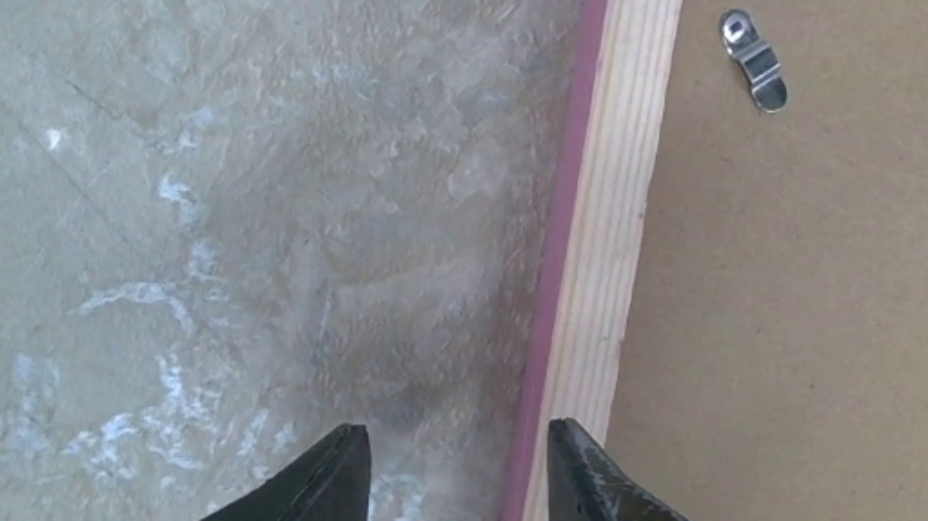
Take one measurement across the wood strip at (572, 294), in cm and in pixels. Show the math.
Real size ~ 2.0 cm
Edges: (539, 289), (628, 304)
Size in pixels = sqrt((628 - 539)**2 + (304 - 289)**2) = 90 px
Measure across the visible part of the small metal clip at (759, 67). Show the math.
Real size ~ 2.3 cm
Edges: (729, 13), (782, 108)
Size in pixels = sqrt((782 - 729)**2 + (108 - 13)**2) = 109 px
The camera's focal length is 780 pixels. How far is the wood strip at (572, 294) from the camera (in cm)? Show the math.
Distance = focal length * real size / size in pixels = 780 * 2.0 / 90 = 17.3 cm
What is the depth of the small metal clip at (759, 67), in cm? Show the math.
Distance = focal length * real size / size in pixels = 780 * 2.3 / 109 = 16.5 cm
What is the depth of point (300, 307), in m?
0.17
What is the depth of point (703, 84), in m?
0.17
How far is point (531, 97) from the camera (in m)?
0.17
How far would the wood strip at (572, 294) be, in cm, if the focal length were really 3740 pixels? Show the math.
Distance = focal length * real size / size in pixels = 3740 * 2.0 / 90 = 83.1 cm
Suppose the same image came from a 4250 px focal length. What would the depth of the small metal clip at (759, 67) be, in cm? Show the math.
Distance = focal length * real size / size in pixels = 4250 * 2.3 / 109 = 89.7 cm
